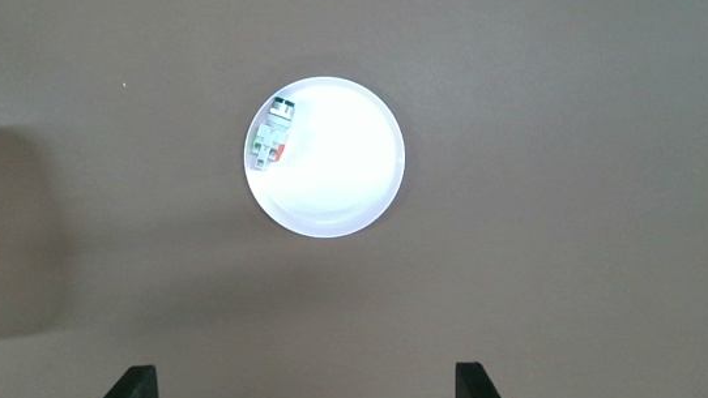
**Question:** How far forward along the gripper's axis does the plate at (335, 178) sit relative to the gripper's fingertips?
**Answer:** 17.2 in in the pointing direction.

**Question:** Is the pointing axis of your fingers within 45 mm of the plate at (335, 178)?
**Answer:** yes

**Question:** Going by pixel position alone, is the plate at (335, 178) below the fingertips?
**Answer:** No.

